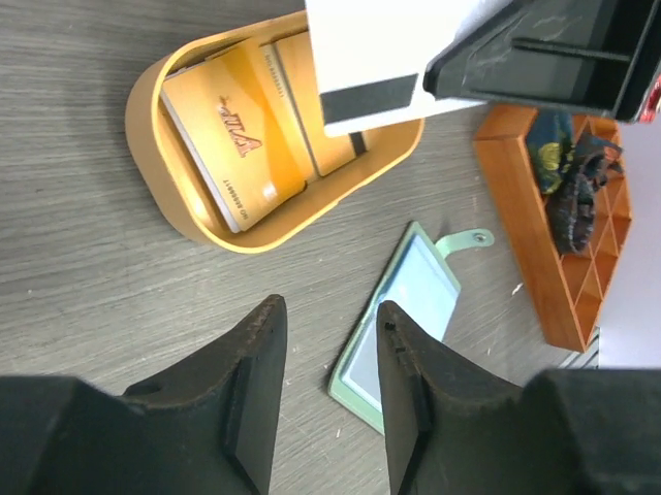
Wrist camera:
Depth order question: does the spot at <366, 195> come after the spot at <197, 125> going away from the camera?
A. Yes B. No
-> A. Yes
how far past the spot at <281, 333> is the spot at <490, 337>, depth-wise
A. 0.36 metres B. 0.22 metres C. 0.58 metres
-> A. 0.36 metres
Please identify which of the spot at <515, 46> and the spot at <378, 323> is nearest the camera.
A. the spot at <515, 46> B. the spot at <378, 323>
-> B. the spot at <378, 323>
